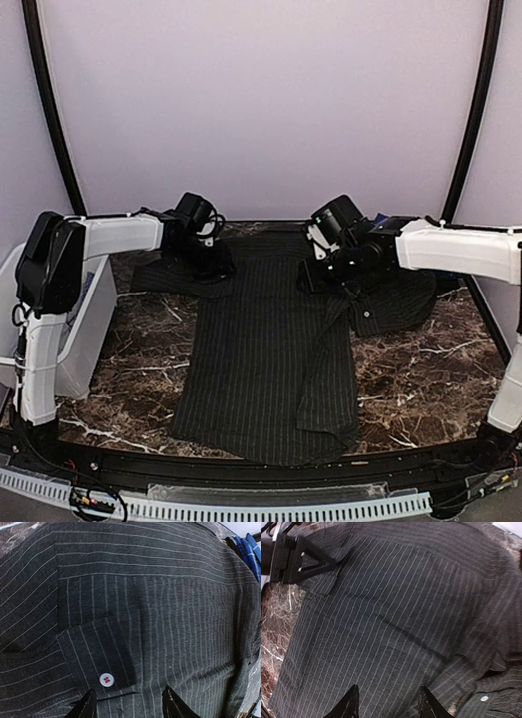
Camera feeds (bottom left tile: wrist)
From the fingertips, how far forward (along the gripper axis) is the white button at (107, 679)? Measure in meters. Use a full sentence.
Ignoring sideways offset, the white button at (107, 679) is ahead of the fingertips along the gripper's axis by 0.034 meters.
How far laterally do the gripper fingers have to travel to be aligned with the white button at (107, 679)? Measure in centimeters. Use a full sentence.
Measured left/right from the fingertips, the white button at (107, 679) sits 2.3 centimeters to the left.
